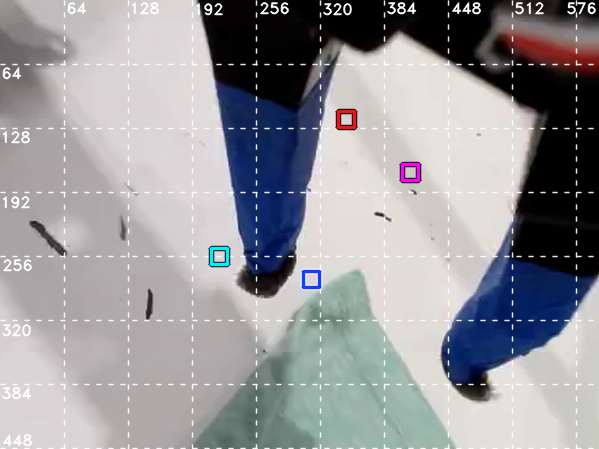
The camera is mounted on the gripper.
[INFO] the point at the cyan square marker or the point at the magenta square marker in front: the point at the cyan square marker
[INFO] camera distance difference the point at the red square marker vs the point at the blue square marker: 59mm
